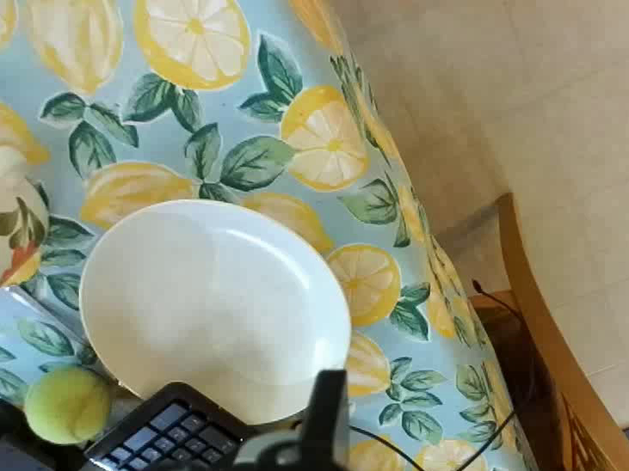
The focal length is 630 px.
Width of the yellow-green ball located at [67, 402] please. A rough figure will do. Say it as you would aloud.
seven centimetres
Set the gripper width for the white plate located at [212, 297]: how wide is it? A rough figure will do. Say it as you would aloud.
twenty-two centimetres
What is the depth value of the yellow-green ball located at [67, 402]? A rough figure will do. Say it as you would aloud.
fifty-two centimetres
